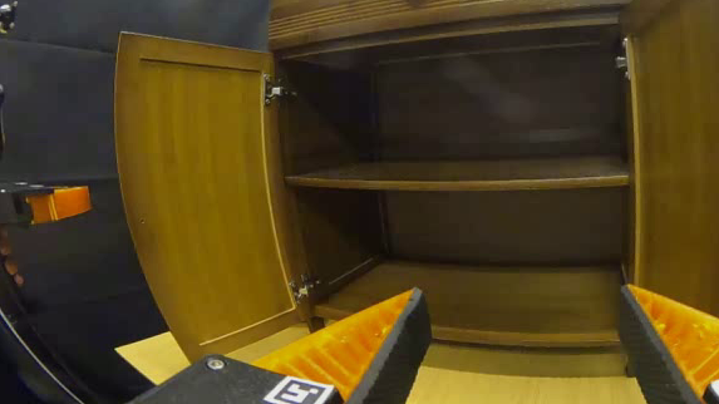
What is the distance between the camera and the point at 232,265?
0.617 meters

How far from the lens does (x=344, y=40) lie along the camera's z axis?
1.814 feet

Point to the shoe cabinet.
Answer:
(457, 154)

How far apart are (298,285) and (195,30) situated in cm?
107.8

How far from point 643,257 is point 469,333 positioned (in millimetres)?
296

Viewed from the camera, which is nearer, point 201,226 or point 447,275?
point 201,226

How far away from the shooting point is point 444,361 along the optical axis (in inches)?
25.47

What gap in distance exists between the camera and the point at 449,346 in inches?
27.46

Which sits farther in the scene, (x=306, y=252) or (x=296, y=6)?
(x=306, y=252)

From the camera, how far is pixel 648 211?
0.345m

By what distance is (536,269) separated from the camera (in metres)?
0.779

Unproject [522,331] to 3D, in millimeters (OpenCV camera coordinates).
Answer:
(218, 230, 542)

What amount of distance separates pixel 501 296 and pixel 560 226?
22.7 centimetres

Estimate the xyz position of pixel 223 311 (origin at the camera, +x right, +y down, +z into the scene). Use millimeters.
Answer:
(-226, 199, 595)

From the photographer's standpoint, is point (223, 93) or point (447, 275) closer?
point (223, 93)

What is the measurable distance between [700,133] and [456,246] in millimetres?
732

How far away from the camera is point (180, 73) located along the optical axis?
1.691ft

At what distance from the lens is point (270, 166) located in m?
0.665
